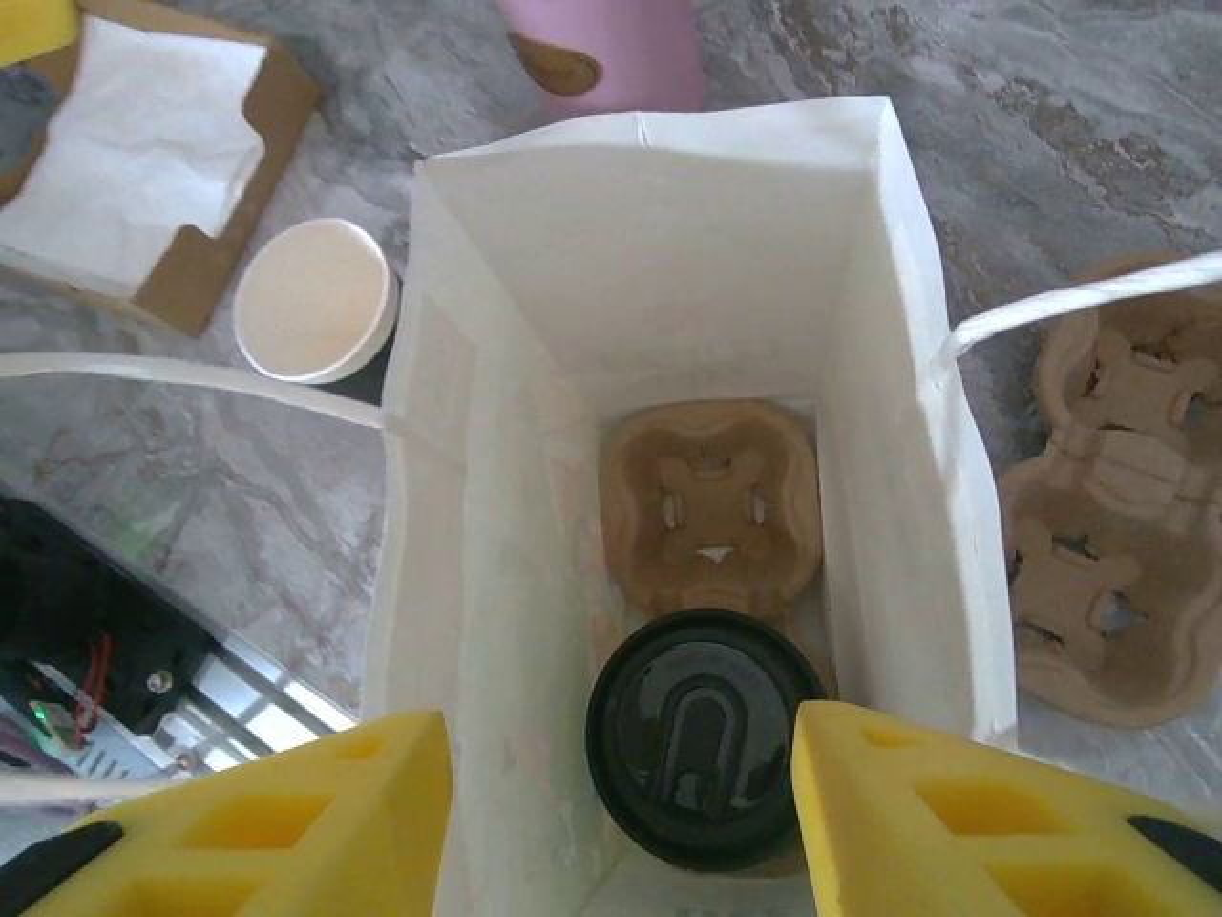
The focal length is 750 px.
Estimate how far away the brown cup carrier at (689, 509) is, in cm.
36.5
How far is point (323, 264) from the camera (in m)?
0.39
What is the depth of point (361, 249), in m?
0.38
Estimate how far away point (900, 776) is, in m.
0.07
